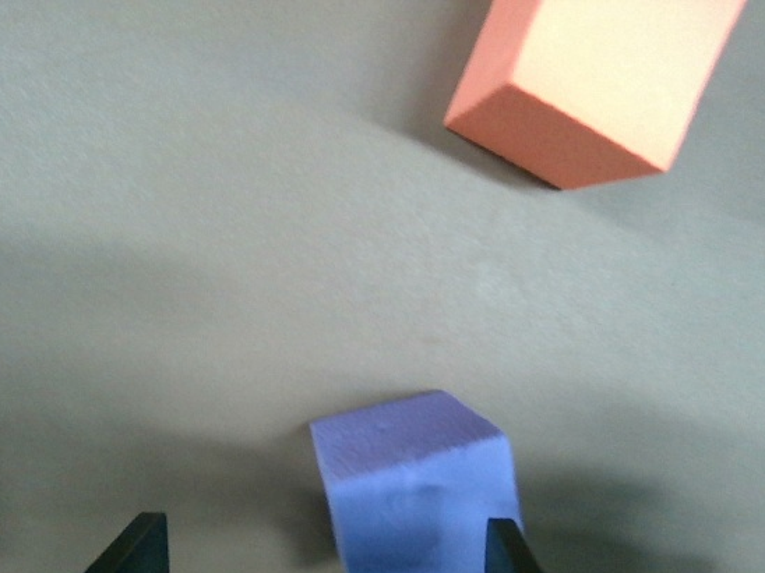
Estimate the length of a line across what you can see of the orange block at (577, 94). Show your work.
Physical size ≈ 8.2 cm
Endpoints: (452, 94), (702, 94)
Apparent size = 702 - 452 = 250 px
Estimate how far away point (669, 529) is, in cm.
25.7
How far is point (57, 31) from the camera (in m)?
0.182
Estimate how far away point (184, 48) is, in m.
0.190
